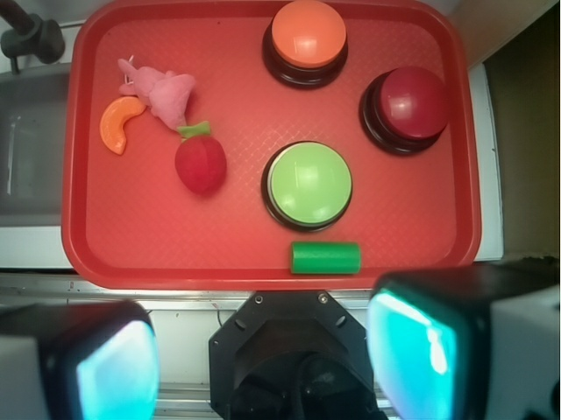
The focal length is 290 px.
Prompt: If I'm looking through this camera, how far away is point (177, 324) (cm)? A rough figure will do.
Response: 28 cm.

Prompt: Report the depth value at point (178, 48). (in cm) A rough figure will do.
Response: 30 cm.

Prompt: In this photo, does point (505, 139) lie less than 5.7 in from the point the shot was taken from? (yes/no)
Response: No.

